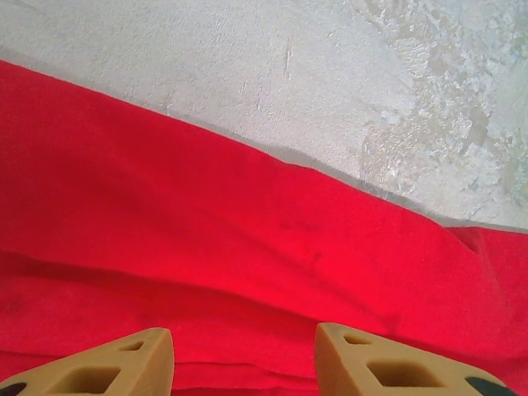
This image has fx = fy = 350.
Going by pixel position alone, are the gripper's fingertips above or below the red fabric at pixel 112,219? below
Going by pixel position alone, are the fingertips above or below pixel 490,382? above
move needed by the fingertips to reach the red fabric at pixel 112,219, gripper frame left by 2.2 inches / up by 0.0 inches / forward by 2.7 inches
